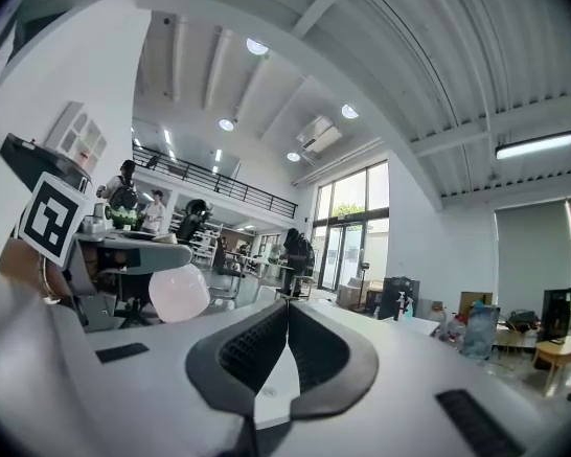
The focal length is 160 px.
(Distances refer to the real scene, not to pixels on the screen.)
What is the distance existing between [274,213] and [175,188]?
423.2 centimetres

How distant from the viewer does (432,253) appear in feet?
8.622

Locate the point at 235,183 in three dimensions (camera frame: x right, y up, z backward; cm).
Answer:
(-220.5, 197.2, -665.5)

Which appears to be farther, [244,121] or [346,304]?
[244,121]

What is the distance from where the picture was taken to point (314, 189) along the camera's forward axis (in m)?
7.129

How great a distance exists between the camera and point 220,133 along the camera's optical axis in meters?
6.139

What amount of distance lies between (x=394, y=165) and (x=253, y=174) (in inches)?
223.49

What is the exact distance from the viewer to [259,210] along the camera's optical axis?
6794mm

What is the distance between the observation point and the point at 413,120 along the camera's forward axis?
4.380 ft

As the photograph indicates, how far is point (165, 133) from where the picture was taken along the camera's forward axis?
5582 millimetres

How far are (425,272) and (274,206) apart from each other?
20.490 feet

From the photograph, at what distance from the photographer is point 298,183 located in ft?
25.440

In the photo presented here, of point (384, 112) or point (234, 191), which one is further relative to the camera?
point (234, 191)

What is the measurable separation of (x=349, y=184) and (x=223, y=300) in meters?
5.649

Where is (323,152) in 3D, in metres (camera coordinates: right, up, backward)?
(1.691, 3.387, -6.442)

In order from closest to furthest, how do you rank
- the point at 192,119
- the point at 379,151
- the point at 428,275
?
the point at 428,275
the point at 379,151
the point at 192,119

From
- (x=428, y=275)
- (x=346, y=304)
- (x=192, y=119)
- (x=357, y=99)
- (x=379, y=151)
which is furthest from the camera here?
(x=192, y=119)

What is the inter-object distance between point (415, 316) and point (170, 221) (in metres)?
7.788

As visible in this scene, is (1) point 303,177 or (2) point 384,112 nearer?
(2) point 384,112

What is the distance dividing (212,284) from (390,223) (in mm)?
4584

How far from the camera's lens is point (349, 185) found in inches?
225.61

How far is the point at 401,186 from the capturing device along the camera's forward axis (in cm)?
359.0

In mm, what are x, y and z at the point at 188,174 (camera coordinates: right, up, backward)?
(-4081, 2241, -5845)
